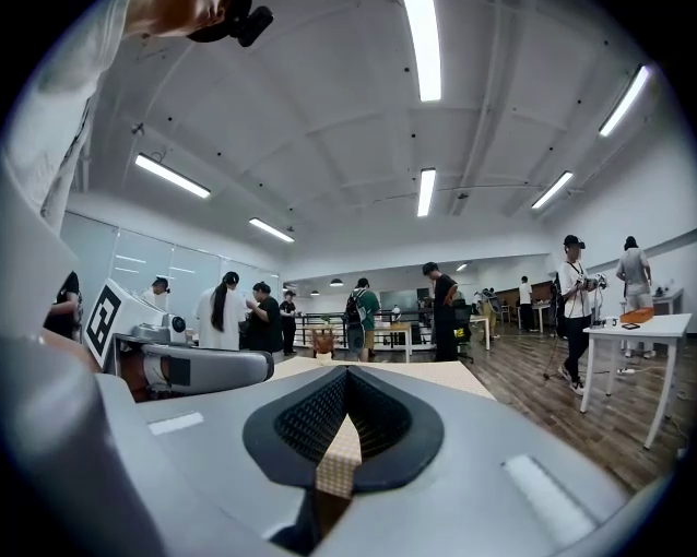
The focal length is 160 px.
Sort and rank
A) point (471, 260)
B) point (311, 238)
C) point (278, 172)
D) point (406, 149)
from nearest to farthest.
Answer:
point (406, 149), point (278, 172), point (471, 260), point (311, 238)

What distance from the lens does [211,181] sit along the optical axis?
2.393 meters

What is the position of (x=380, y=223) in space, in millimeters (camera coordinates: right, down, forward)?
(874, -1501, 4318)

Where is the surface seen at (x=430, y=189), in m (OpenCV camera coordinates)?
(1.221, -1.324, 2.133)

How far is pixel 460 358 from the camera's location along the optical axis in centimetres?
258.2

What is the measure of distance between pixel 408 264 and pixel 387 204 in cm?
156.8

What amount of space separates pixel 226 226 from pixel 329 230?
9.079 feet

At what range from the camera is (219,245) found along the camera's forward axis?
314.6 cm

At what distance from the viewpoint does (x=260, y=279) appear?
4.211 m

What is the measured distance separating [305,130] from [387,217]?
2964 mm

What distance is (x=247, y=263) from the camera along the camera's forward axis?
385.6 cm

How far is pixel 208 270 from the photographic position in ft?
9.355

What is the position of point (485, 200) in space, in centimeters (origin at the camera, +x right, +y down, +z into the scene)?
(322.2, -185.2, 301.9)

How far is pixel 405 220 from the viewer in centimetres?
411.3

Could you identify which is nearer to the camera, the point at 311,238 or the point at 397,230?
the point at 397,230

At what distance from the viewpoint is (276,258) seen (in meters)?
4.908

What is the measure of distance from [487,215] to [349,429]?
5.171 meters

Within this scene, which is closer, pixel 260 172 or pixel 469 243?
pixel 260 172

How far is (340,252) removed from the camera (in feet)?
15.238

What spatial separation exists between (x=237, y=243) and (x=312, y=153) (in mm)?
2779

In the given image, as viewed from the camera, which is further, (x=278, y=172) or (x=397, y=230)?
(x=397, y=230)

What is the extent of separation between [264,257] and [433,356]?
4.946m

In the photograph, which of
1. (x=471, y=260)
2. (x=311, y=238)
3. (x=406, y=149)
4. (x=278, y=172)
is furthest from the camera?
(x=311, y=238)
